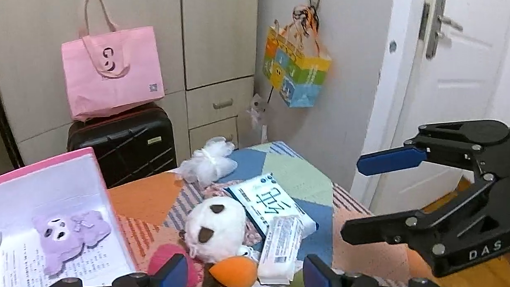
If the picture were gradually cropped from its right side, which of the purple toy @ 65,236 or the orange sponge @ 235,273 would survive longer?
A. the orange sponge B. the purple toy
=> B
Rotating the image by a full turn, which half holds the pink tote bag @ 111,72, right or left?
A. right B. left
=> B
